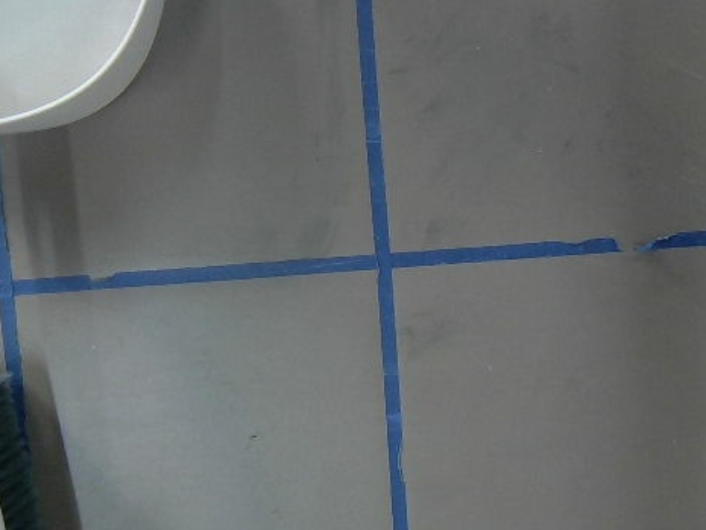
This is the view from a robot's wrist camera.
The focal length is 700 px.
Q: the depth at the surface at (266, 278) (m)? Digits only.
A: 0.461
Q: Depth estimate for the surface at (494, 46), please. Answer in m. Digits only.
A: 0.449
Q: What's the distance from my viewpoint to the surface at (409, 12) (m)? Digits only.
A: 0.451
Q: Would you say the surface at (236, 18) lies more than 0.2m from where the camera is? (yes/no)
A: Yes
